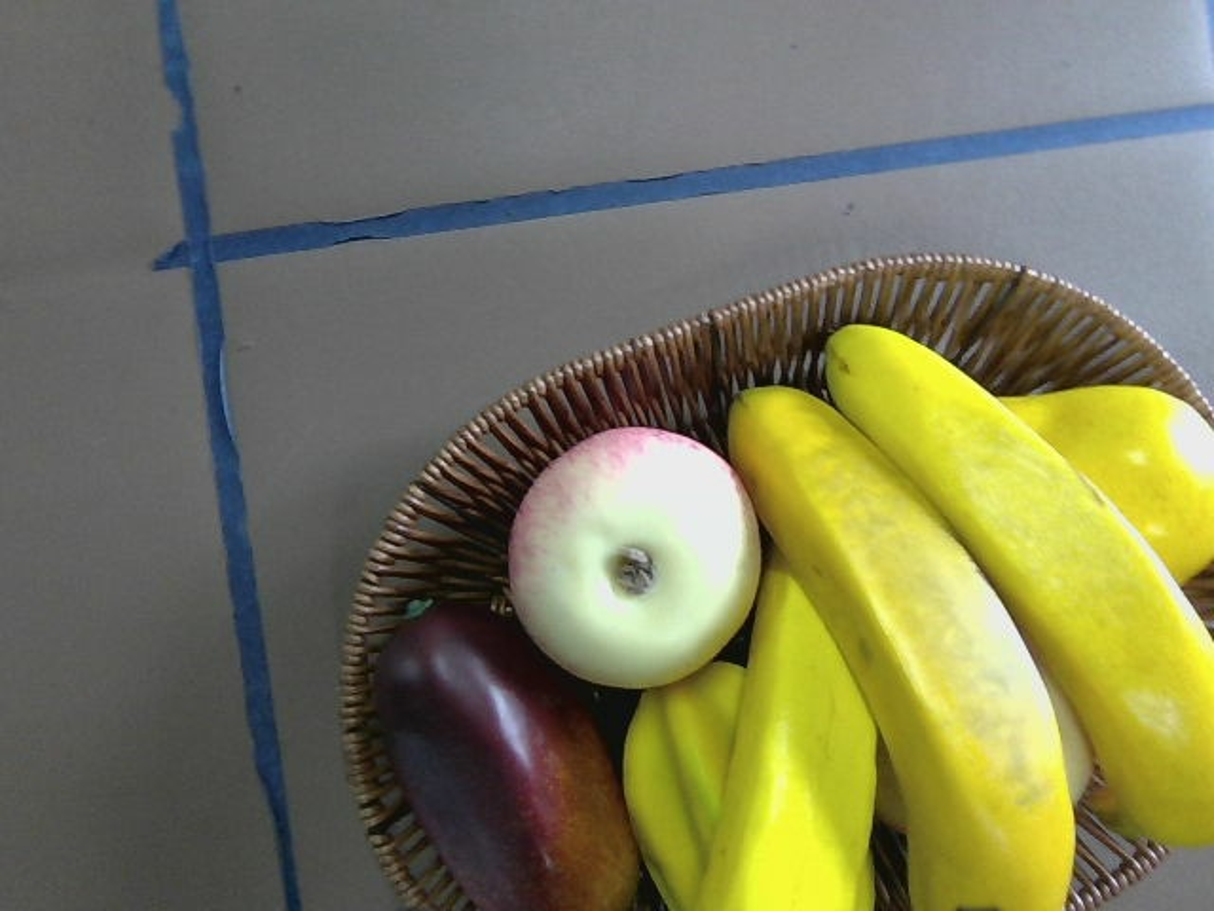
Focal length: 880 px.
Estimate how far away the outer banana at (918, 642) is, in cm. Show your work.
Real size ~ 4.3 cm
Endpoints: (852, 670), (1003, 608)
Apparent size = sqrt((1003 - 852)**2 + (670 - 608)**2) = 163 px
Depth = focal length * real size / apparent size = 880 * 4.3 / 163 = 23.2 cm
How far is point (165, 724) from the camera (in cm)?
32.1
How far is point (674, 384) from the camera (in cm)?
30.4
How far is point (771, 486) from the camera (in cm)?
26.7
